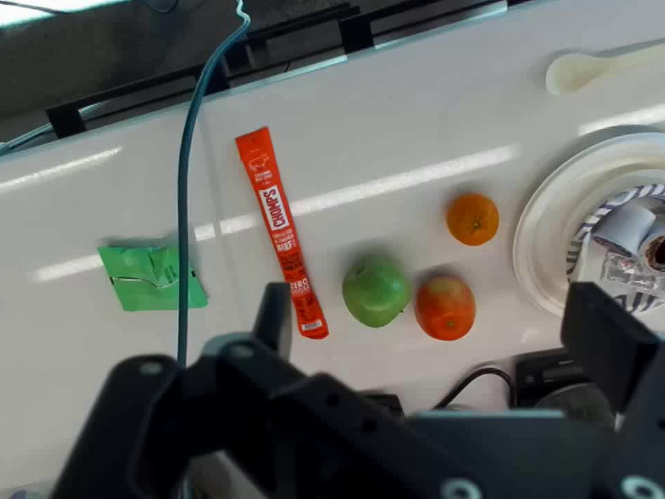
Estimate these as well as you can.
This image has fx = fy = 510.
**Question:** camera to the spot at pixel (473,338) distance pls
Report lengths in centimeters.
**Answer:** ~61.0 centimetres

**Question:** Identify whichever of the spot at pixel (555,441) and the spot at pixel (379,150) lies farther from the camera.
**Answer:** The spot at pixel (379,150)

**Question:** Next, the distance between the spot at pixel (476,441) and the spot at pixel (379,150). Report lengths in centimeters.
**Answer:** ~43.4 centimetres

**Question:** Can you see whether the spot at pixel (476,441) or the spot at pixel (488,312) is farther from the camera?
**Answer:** The spot at pixel (488,312)

**Question:** Check which of the spot at pixel (84,454) and the spot at pixel (135,320) is farther from the camera.
**Answer:** The spot at pixel (135,320)

